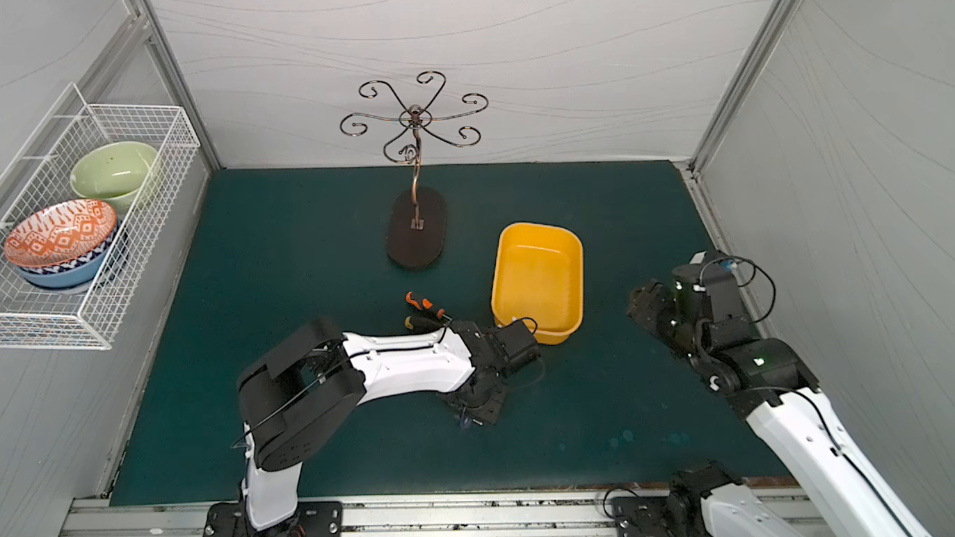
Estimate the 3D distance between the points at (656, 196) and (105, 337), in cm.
109.8
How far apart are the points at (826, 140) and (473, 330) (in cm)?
71.3
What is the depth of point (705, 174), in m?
1.261
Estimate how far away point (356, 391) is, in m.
0.465
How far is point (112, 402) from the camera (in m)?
0.867
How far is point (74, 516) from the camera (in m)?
0.772
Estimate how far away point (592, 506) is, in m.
0.787
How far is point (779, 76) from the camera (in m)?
0.997
